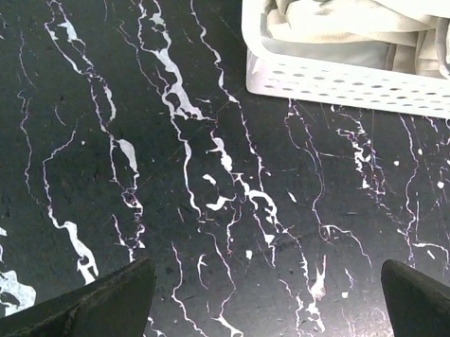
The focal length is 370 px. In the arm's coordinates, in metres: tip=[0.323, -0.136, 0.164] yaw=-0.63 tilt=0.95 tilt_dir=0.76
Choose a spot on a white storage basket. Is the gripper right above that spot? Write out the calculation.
White storage basket: at (275, 75)
Spot straight below the gripper: (222, 255)
Error right in the picture ≈ 0.027 m
Error up in the picture ≈ 0.125 m
Picture right, in the arm's axes = (cos(yaw), sin(yaw)) = (cos(-0.63), sin(-0.63)) = (0.808, -0.589)
Picture up, in the arm's axes = (-sin(yaw), cos(yaw)) = (0.589, 0.808)
Move = error right × picture right + error up × picture up = 0.027 × (0.808, -0.589) + 0.125 × (0.589, 0.808) = (0.095, 0.085) m
New position = tip + move = (0.323, -0.136) + (0.095, 0.085) = (0.418, -0.051) m
Distance to move = √(0.095² + 0.085²) = 0.127 m
Lined up (within 0.02 m)? 0.127 ≥ 0.02, so no
